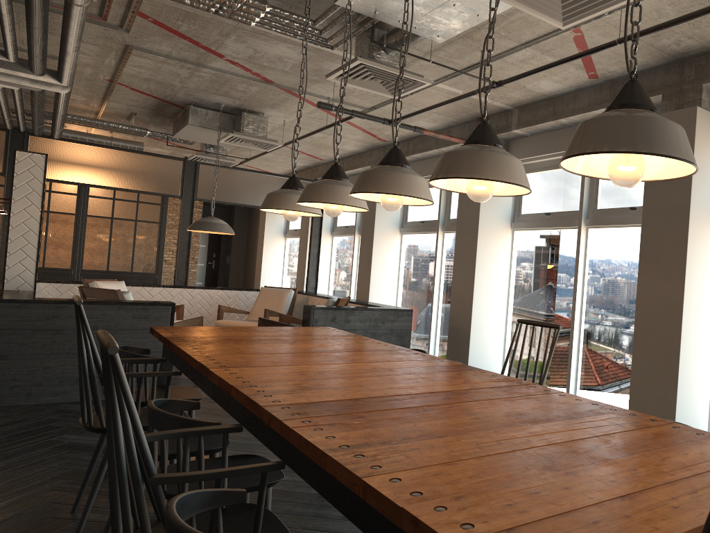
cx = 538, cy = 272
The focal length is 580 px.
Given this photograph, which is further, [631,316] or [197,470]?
[631,316]

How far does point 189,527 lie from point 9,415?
4.49m

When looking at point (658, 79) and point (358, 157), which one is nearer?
point (658, 79)

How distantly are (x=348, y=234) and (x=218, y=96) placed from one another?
412cm

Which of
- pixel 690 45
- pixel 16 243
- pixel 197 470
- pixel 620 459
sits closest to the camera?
pixel 620 459

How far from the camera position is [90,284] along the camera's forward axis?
22.0 feet

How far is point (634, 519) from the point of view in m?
1.14

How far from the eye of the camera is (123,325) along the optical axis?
4.89 metres

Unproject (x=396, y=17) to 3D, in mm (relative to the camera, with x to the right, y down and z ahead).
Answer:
(-910, -1625, 3685)

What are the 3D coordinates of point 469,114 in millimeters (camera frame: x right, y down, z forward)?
(-797, -1807, 6626)

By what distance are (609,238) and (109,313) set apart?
175 inches

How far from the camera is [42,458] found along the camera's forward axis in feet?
11.1

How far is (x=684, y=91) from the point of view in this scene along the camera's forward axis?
4.63 meters

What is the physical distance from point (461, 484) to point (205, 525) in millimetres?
951

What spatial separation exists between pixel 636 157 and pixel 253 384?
1623 mm

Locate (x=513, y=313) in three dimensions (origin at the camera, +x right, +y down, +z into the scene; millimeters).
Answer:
(-287, 483, 6797)

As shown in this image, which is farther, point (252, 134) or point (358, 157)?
point (358, 157)

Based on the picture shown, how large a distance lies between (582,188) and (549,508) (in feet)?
16.3

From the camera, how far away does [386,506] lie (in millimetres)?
1163

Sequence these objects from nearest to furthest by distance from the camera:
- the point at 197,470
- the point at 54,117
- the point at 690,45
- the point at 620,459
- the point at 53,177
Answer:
the point at 620,459 < the point at 197,470 < the point at 690,45 < the point at 54,117 < the point at 53,177

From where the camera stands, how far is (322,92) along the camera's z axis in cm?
618

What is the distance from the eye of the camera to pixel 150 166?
334 inches

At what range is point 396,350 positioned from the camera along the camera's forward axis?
3.33 m
